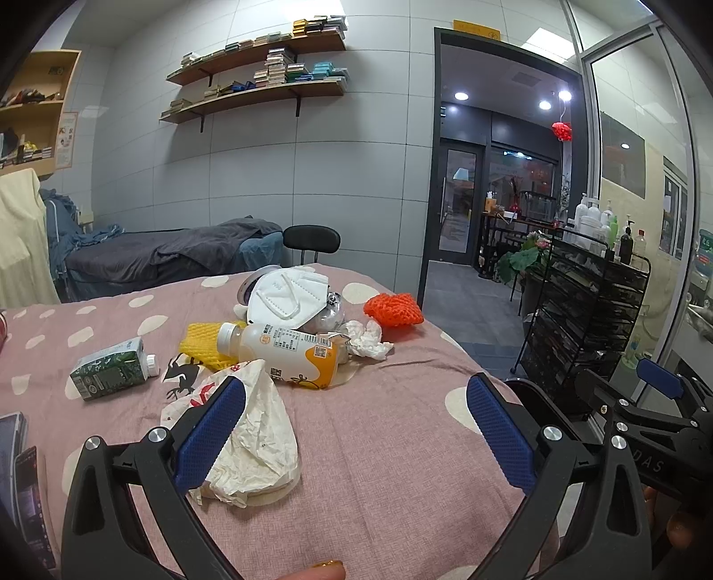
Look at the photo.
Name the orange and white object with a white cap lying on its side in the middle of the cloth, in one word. Bottle
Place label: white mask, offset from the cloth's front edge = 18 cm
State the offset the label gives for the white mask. The label gives an offset of 18 cm.
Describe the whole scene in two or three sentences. A pink cloth with pale spots is covered with a cluster of items, including a bottle, a carton, a white mask and crumpled paper, with two gripper jaws in the foreground. Behind it are a bed with dark bedding, a black-backed seat and wall shelves stacked with small items. On the right, a doorway leads to another room, next to a black rack with pump bottles on top.
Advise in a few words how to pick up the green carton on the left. Grip its sides gently, without squeezing.
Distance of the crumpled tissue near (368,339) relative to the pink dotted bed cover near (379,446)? Approximately 16.5 cm.
